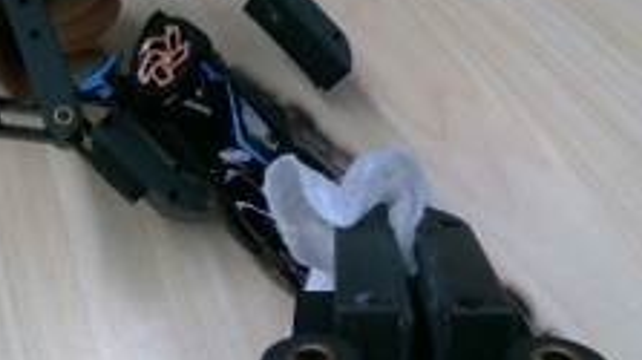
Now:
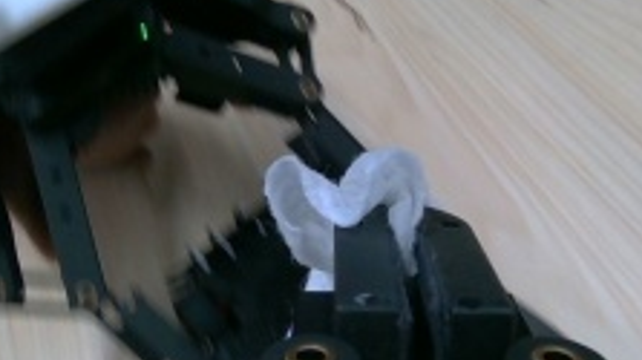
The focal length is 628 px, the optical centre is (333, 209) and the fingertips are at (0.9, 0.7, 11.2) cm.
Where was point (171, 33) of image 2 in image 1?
out of view
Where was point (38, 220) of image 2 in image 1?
[10, 59]
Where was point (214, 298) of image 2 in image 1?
[192, 137]
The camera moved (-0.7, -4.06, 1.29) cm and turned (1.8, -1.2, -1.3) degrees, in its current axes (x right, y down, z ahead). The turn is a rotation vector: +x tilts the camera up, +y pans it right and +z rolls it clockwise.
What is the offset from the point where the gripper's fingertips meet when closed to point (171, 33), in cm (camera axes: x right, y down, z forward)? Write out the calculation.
Match in image 1: out of view, so can't triangulate
Estimated depth ≈ 18.2 cm
Right of the camera = (x − centre x) × depth ÷ focal length = (171 − 333) × 18.2 ÷ 628 = -4.7 cm
Down from the camera = (y − centre y) × depth ÷ focal length = (33 − 209) × 18.2 ÷ 628 = -5.1 cm
Offset = (right, down, depth) − fingertips = (-4.7, -5.1, 18.2) − (0.9, 0.7, 11.2) = (-5.6, -5.8, 7.0) cm
Between the fingers? no
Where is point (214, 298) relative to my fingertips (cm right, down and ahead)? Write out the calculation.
Match in image 1: (192, 137)
Lens distortion: small
Without the rotation = (192, 137) rotated by (-1.8, 1.2, 1.3) degrees = (208, 154)
Disparity in y = 154 − 298 = -144 px
Pixels from centre = 154 − 209 = -55 px
Depth = (focal length × move down − pixels from centre × move ahead) ÷ disparity = (628 × (-4.06) − (-55) × 1.29) ÷ (-144) = (-2549.68 − (-70.95)) ÷ (-144) = -2478.73 ÷ (-144) = 17.2 cm
Right of the camera = (x − centre x) × depth ÷ focal length = (214 − 333) × 17.2 ÷ 628 = -3.3 cm
Down from the camera = (y − centre y) × depth ÷ focal length = (298 − 209) × 17.2 ÷ 628 = 2.4 cm
Offset = (right, down, depth) − fingertips = (-3.3, 2.4, 17.2) − (0.9, 0.7, 11.2) = (-4.2, 1.7, 6.0) cm
Between the fingers? no
